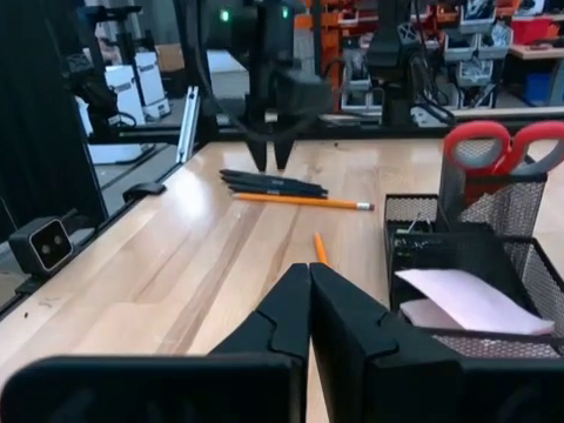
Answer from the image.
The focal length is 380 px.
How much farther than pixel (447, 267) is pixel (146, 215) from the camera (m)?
about 0.184 meters

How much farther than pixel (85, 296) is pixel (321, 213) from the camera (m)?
about 0.103 meters

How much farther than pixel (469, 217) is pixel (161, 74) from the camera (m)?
about 3.279 meters

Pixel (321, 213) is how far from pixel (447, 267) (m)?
about 0.177 meters

